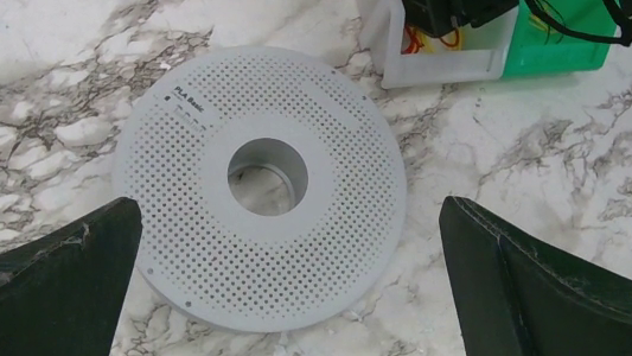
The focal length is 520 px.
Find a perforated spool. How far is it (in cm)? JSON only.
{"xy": [255, 273], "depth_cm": 32.1}
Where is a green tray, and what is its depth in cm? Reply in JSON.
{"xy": [544, 53], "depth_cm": 48.3}
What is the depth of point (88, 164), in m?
0.383
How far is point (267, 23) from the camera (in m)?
0.467
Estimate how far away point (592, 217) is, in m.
0.481
